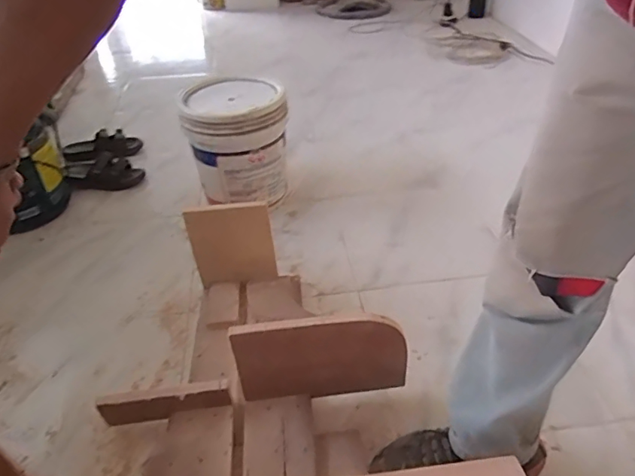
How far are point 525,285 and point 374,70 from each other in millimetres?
2018

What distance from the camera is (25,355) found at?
104.5 cm

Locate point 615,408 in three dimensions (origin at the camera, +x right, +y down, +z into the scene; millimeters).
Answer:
(601, 344, 975)

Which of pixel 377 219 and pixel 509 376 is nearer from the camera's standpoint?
pixel 509 376

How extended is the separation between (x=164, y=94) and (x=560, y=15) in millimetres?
1998

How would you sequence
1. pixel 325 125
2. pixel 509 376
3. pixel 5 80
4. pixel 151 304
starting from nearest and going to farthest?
1. pixel 5 80
2. pixel 509 376
3. pixel 151 304
4. pixel 325 125

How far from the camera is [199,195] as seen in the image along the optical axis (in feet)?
5.008

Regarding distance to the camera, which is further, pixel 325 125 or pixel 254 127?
pixel 325 125

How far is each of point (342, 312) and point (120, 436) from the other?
1.705 ft

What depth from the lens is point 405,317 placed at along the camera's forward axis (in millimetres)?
1108

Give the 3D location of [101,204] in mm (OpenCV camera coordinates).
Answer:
(-658, -102, 1469)

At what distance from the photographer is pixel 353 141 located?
1836 millimetres

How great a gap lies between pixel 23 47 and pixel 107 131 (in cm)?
146.1

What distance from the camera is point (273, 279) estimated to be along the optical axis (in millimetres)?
1150

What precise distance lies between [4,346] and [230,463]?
0.616 metres

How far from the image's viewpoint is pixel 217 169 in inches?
52.11

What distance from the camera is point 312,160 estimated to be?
169.7cm

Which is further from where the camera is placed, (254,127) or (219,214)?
(254,127)

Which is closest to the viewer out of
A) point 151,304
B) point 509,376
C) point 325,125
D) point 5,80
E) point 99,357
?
point 5,80

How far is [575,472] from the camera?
82.9 cm

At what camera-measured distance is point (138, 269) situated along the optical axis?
1.263 m

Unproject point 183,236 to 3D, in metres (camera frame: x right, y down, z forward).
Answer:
(-0.379, -0.005, 1.371)

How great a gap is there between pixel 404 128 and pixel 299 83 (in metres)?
0.620
